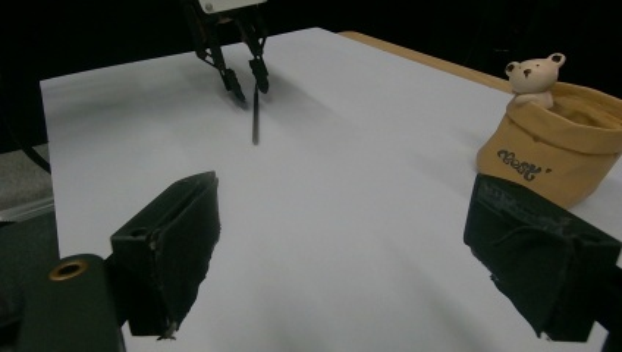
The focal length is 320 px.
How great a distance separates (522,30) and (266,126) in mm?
1595

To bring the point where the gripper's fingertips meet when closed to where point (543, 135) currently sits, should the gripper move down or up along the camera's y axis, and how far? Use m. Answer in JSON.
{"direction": "up", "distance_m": 0.034}

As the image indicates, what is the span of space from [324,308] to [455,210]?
0.13 meters

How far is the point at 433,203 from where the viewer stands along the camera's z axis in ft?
0.84

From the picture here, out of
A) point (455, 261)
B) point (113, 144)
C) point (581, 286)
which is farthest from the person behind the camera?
point (113, 144)

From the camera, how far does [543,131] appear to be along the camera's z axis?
8.57 inches

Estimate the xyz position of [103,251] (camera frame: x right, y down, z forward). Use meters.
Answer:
(-0.146, 0.054, 0.223)

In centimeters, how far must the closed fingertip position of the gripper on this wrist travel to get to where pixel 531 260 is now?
5.9

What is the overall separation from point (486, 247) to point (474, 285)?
136 millimetres

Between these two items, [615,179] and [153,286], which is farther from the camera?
[615,179]

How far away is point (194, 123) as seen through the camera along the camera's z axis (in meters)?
0.36

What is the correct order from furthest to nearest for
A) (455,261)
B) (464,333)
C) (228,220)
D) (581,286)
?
(228,220) → (455,261) → (464,333) → (581,286)

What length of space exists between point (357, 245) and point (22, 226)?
331mm

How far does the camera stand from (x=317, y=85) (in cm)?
44.3

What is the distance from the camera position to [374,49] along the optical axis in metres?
0.57

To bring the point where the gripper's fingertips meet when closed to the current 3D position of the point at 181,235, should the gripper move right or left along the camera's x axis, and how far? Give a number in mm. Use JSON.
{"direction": "left", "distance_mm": 38}

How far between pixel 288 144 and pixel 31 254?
0.26 metres

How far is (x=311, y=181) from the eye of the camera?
0.28 metres

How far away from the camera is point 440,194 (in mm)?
266

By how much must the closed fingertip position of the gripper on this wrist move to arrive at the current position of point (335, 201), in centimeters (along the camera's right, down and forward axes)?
(1.1, 1.5, 14.7)

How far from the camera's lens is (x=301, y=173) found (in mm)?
289

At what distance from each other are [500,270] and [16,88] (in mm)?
1554

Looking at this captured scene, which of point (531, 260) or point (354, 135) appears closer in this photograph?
point (531, 260)

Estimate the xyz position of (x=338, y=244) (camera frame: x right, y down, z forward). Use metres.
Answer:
(0.020, 0.049, 0.226)

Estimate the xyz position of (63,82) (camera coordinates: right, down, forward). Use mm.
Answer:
(-357, -134, 458)

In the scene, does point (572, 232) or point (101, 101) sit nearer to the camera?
point (572, 232)

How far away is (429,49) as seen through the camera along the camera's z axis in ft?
5.25
